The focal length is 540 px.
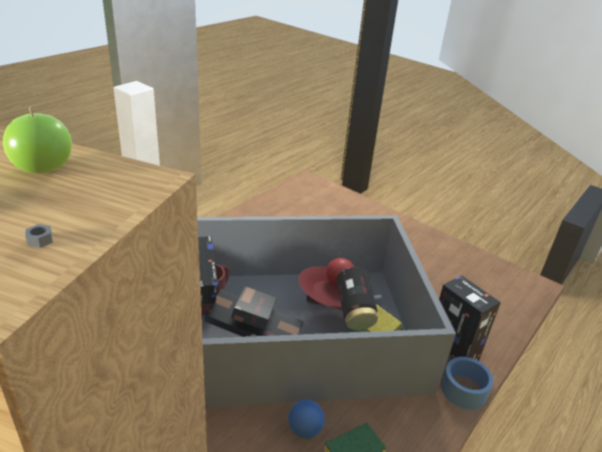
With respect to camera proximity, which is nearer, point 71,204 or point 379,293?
point 71,204

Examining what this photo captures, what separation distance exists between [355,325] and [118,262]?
2.245 feet

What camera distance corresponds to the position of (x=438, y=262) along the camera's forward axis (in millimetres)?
1465

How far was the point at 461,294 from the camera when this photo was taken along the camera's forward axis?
109.4 cm

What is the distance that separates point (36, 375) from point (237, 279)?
0.935 metres

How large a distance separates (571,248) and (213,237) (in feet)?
6.116

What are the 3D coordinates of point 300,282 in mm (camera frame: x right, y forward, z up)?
(-1, 1183, -122)

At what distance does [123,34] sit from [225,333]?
1772 mm

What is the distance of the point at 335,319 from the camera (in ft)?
4.091

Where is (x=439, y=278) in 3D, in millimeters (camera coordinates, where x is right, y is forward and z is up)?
(361, 1408, -136)

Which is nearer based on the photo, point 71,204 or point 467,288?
point 71,204

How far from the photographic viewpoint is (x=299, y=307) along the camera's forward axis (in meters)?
1.272

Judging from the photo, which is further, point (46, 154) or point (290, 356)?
point (290, 356)

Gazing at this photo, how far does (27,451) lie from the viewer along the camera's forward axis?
1.412 ft

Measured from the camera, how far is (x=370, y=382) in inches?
41.23

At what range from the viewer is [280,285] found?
133.2 cm

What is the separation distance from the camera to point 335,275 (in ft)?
3.939
